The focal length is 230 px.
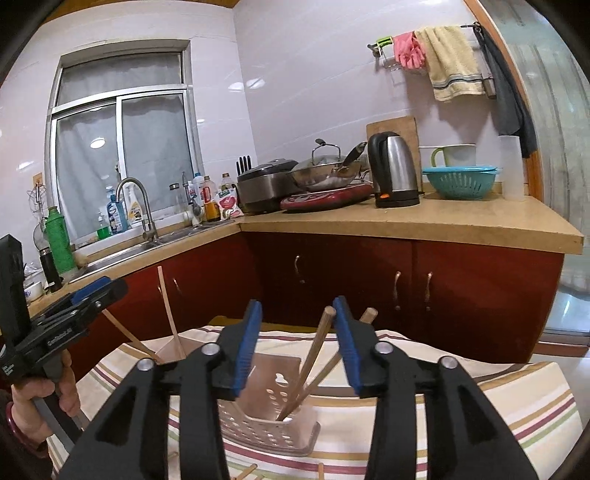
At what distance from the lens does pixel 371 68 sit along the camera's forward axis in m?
0.793

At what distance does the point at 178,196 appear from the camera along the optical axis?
1.303 metres

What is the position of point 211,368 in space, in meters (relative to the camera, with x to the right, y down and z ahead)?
(-0.031, 0.043, 0.070)

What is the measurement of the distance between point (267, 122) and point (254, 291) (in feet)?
3.818

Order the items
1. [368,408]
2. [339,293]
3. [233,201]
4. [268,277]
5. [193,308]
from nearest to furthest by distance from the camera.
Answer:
[368,408] → [339,293] → [193,308] → [268,277] → [233,201]

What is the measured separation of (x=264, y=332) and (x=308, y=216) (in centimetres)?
38.7

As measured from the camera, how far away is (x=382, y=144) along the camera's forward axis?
0.561 m

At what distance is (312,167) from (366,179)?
0.877ft

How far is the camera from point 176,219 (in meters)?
1.253

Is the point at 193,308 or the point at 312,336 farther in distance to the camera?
the point at 193,308

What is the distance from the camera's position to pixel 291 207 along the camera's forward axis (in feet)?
2.806

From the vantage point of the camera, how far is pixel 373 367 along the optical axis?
71 mm

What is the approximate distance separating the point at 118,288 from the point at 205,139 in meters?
1.487

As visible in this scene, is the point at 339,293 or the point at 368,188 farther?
the point at 368,188

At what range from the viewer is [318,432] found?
227 millimetres

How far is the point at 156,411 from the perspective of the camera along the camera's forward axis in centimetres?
4.9

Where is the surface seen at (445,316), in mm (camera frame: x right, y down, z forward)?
(354, 158, 435)
